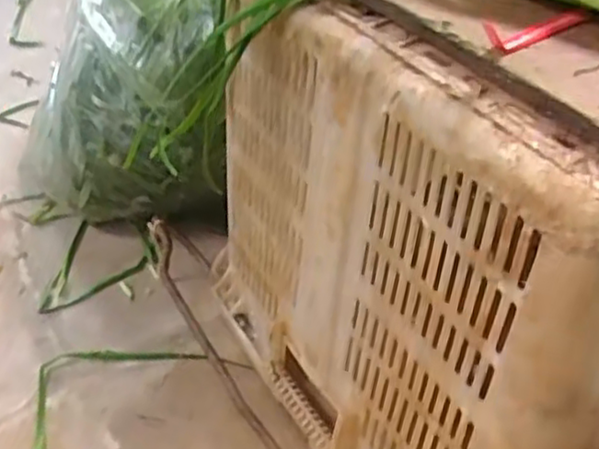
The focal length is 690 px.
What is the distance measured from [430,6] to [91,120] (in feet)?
1.418

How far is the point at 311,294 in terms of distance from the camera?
0.543m

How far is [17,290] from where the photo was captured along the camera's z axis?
2.479 ft

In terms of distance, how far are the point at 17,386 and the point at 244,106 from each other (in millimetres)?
352

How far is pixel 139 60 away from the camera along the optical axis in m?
0.643

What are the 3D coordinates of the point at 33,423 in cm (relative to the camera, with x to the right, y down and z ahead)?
(-24.2, 18.1, 63.8)

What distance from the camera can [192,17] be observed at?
0.622 meters

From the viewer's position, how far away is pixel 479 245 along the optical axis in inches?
14.37

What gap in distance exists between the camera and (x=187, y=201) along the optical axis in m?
0.785

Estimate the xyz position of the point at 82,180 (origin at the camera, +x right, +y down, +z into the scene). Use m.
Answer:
(-0.237, -0.048, 0.763)

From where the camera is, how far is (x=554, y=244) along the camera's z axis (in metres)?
0.319

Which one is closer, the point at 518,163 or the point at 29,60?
the point at 518,163

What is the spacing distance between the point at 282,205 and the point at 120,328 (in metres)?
0.266

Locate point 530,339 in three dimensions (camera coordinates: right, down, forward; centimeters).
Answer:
(11.9, 5.9, 35.5)

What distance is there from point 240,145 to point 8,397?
327mm

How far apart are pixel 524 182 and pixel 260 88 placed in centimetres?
26.1

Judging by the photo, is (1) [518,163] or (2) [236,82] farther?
(2) [236,82]

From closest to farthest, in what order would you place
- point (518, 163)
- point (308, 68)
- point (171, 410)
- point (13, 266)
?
1. point (518, 163)
2. point (308, 68)
3. point (171, 410)
4. point (13, 266)

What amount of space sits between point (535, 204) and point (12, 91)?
930 mm

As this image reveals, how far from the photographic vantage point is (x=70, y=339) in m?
0.707

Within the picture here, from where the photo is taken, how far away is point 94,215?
80.6 centimetres

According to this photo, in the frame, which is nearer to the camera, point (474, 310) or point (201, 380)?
point (474, 310)

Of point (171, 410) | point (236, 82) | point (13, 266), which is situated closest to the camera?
point (236, 82)
